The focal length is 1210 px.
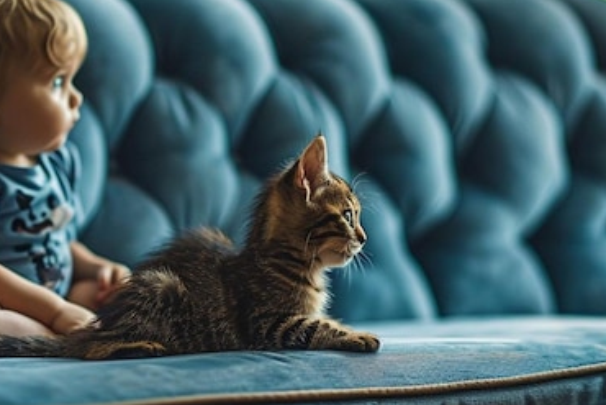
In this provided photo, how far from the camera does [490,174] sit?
2195mm

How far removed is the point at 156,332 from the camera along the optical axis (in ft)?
4.43

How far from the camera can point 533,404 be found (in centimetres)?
132

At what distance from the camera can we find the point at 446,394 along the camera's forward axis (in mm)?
1266

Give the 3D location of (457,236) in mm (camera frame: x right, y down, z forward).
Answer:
(275, 61, 2150)

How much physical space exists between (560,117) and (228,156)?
70 centimetres

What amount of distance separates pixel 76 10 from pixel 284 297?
700 millimetres

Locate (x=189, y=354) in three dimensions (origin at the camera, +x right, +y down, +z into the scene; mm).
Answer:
(-123, 164, 1306)

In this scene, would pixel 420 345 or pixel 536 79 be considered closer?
pixel 420 345

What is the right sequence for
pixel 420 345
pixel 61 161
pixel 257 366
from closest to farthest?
pixel 257 366 < pixel 420 345 < pixel 61 161

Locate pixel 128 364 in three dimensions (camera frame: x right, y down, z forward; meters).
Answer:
(-0.17, 0.16, 1.19)

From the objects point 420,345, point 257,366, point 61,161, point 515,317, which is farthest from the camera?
point 515,317

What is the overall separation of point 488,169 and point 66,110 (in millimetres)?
877

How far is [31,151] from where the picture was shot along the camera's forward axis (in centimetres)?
162

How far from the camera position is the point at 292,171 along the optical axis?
1415 millimetres

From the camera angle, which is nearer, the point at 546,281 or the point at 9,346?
the point at 9,346

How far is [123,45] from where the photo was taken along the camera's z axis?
1.89 m

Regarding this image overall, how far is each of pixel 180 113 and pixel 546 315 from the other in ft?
2.44

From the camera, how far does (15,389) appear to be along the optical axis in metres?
1.07

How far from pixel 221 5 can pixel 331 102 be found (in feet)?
0.82

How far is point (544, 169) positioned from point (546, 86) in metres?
0.18

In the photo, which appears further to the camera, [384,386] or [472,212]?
[472,212]

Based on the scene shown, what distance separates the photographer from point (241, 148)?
2.01 metres
